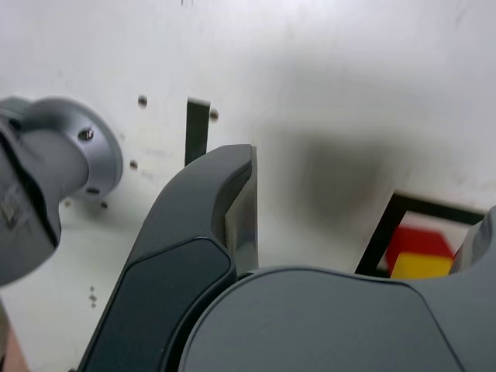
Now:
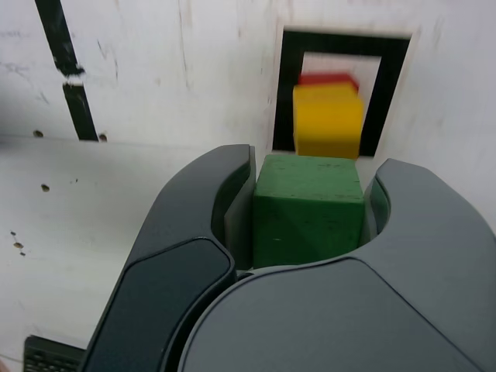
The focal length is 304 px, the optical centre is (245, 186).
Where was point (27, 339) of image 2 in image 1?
[69, 370]
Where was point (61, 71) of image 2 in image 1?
hidden
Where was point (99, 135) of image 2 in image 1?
hidden
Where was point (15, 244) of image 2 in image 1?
[89, 297]
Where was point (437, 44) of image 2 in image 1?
out of view
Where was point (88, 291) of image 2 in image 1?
hidden
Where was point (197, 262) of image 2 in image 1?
on the gripper
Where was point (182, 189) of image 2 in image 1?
on the gripper
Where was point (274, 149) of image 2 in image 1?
[356, 273]
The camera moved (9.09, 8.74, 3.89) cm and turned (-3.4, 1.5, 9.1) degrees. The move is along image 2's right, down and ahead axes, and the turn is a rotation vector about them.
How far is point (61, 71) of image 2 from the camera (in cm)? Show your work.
Same point in image 1: hidden, so can't triangulate
Depth ≈ 25.5 cm
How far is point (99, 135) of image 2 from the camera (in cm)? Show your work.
Same point in image 1: hidden, so can't triangulate
Depth ≈ 28.6 cm
